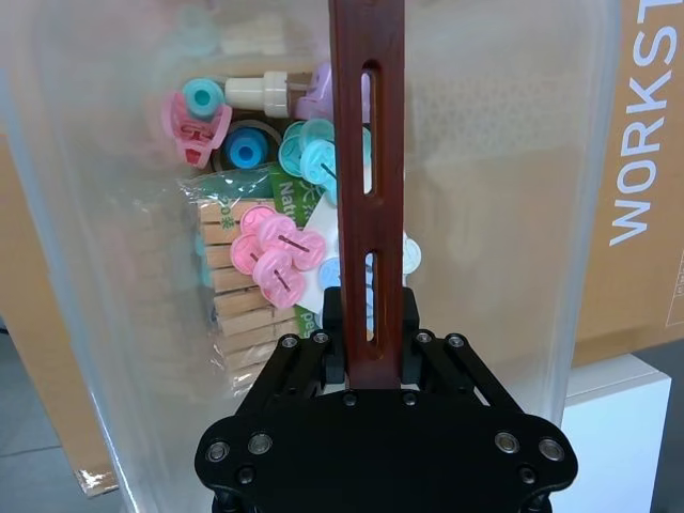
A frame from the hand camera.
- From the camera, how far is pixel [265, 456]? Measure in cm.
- about 10.6 cm
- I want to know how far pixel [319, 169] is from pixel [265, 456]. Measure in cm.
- about 17.3 cm
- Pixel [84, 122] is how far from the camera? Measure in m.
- about 0.252 m
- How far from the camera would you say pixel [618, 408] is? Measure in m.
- about 0.396 m
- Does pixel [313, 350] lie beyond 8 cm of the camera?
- yes
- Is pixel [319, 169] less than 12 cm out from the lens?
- no
